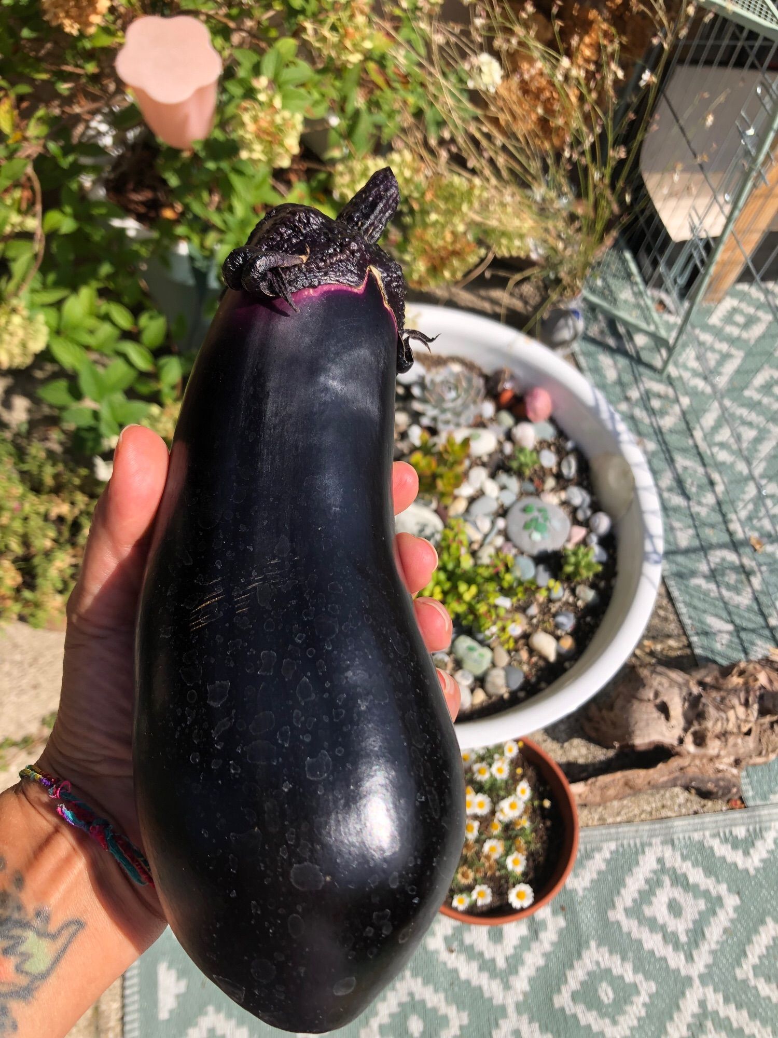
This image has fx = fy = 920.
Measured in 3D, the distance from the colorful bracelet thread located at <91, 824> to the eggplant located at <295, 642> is 5 inches.
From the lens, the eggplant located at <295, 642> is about 10 inches away.
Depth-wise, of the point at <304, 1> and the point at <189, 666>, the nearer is the point at <189, 666>.
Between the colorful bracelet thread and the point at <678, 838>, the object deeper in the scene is the point at <678, 838>.
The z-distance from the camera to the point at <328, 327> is 11 inches.
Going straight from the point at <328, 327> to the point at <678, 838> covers 13 inches.
